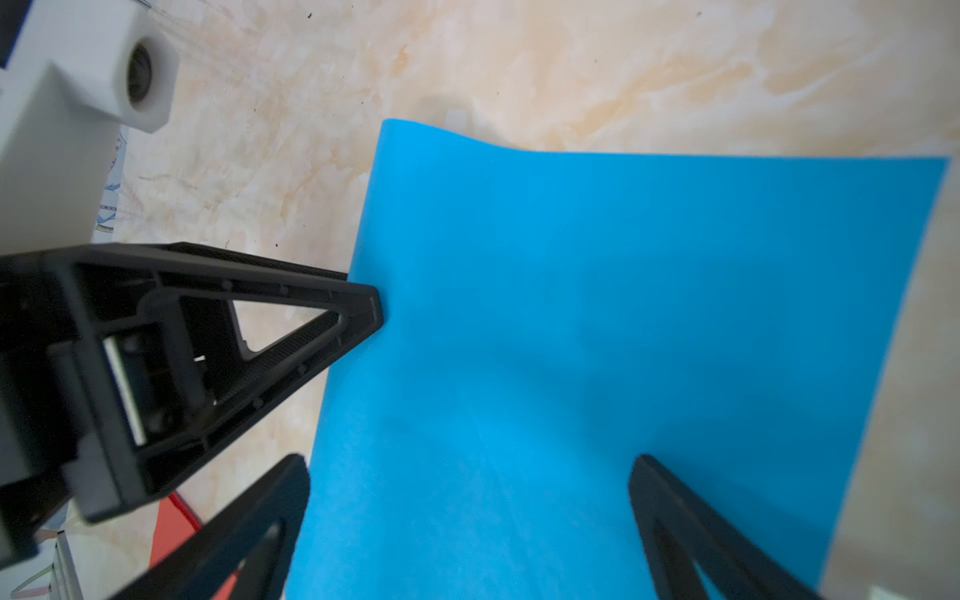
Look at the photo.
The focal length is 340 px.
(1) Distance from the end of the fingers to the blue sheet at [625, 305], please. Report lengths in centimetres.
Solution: 6.6 cm
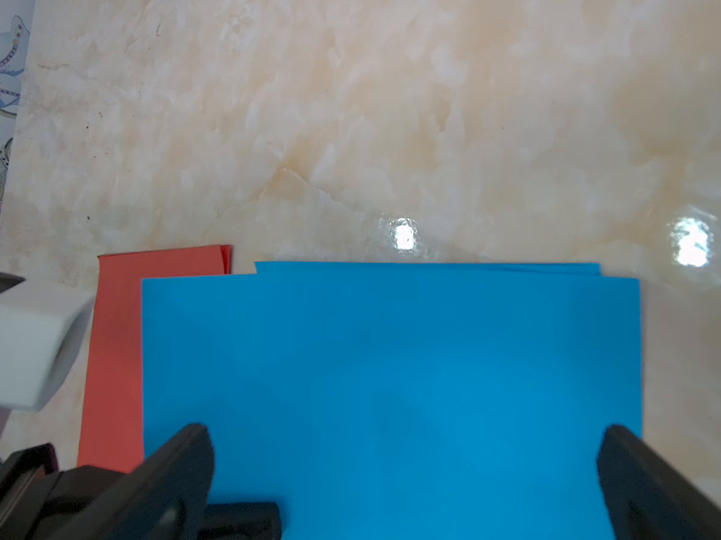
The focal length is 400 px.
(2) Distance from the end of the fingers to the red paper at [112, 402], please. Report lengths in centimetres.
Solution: 34.6 cm
